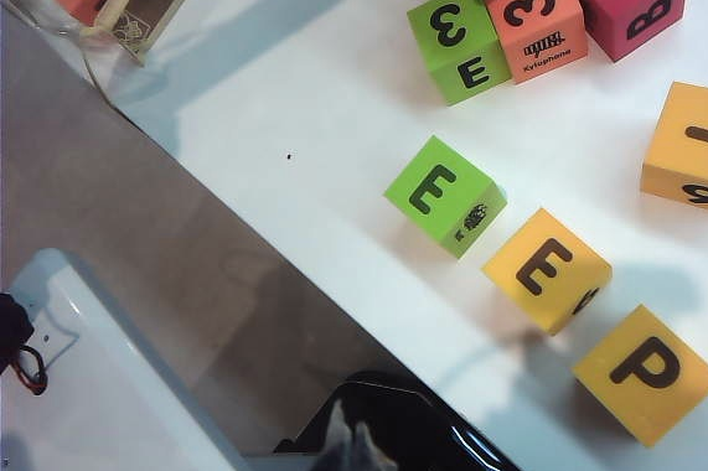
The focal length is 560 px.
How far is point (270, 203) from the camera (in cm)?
44.5
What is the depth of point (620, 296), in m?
0.338
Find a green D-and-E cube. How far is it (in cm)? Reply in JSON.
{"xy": [442, 191], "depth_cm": 34.1}
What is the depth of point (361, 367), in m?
1.191
